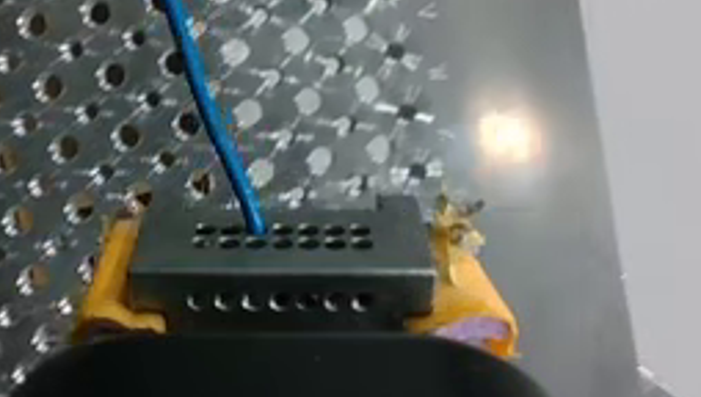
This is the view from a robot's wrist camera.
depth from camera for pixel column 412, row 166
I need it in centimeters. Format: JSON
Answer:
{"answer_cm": 27.7}
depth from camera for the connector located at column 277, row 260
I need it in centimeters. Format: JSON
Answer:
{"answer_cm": 11.3}
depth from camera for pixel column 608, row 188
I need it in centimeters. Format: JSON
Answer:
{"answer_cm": 28.7}
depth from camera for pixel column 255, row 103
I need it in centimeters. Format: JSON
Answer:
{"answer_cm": 26.7}
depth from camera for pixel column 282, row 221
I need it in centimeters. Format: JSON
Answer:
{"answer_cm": 12.2}
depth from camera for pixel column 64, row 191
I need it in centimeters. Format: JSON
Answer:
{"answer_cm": 26.1}
